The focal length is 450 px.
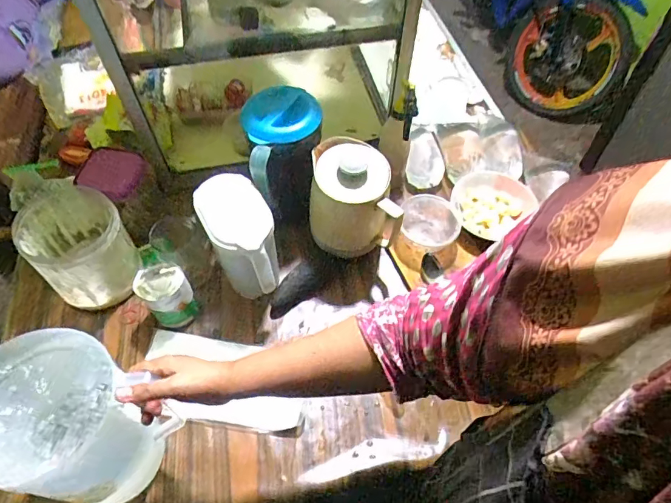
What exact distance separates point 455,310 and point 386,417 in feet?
1.25

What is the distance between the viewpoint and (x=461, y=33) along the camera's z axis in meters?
2.05

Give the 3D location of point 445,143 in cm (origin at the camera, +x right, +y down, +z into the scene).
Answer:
(23.0, -22.5, 93.9)

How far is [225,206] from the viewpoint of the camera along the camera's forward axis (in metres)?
0.66

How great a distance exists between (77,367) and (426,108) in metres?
0.94

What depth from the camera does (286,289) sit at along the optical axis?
786 millimetres

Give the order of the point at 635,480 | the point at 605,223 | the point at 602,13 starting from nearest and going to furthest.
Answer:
the point at 635,480 < the point at 605,223 < the point at 602,13

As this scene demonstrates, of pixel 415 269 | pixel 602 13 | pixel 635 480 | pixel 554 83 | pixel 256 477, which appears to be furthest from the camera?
pixel 554 83

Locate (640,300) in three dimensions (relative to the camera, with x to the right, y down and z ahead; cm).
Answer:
(14.0, 2.3, 20.6)

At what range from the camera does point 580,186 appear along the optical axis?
0.876 feet

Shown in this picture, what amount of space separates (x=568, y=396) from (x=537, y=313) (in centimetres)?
4.5

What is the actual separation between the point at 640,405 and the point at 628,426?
12mm

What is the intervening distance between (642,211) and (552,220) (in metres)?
0.05

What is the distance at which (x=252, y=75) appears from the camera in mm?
1030

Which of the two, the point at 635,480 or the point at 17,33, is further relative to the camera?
the point at 17,33

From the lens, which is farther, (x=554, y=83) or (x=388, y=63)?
(x=554, y=83)

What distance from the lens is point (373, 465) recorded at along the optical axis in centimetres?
65.8

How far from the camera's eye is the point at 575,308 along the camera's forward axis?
0.23 meters

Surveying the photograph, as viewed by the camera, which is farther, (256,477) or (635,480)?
(256,477)

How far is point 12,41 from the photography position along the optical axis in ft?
5.23

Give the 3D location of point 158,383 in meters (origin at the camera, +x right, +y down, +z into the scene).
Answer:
(-0.175, 0.130, 0.443)

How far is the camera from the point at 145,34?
3.640 feet

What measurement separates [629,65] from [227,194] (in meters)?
1.78
